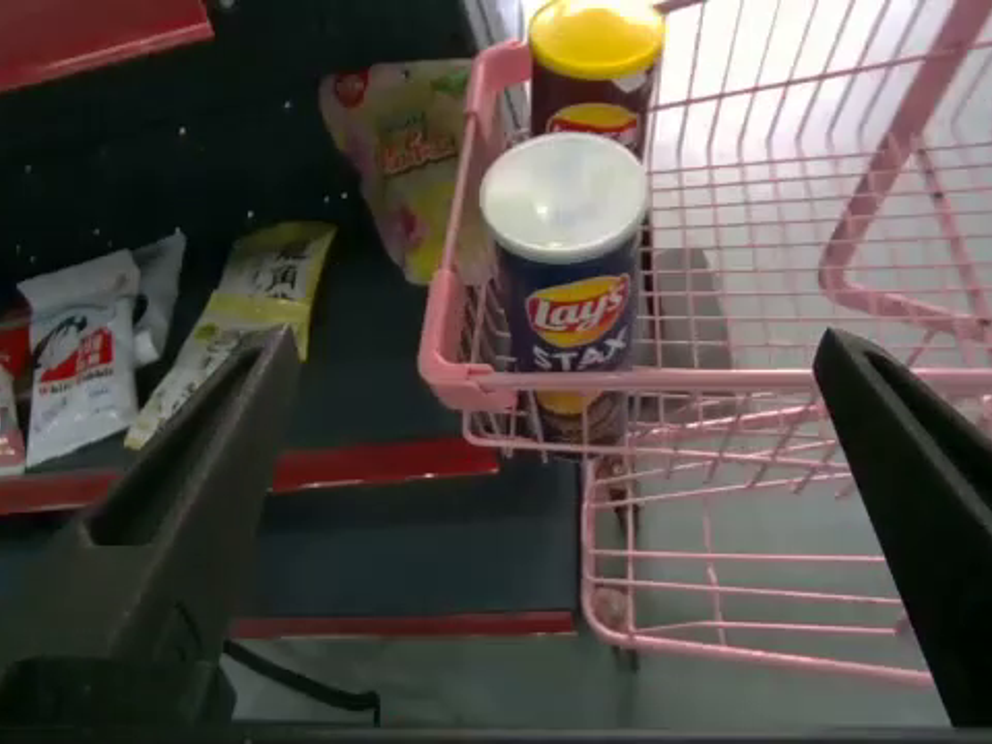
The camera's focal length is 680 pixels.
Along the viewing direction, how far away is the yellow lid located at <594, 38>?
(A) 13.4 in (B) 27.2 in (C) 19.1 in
A
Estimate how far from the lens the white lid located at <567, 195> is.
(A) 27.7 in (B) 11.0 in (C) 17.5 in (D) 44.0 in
B
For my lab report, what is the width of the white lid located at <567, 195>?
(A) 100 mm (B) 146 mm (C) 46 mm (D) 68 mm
D
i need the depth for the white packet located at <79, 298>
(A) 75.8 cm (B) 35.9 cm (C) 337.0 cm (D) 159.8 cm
A
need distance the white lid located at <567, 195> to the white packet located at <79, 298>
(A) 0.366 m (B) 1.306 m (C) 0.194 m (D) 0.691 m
D
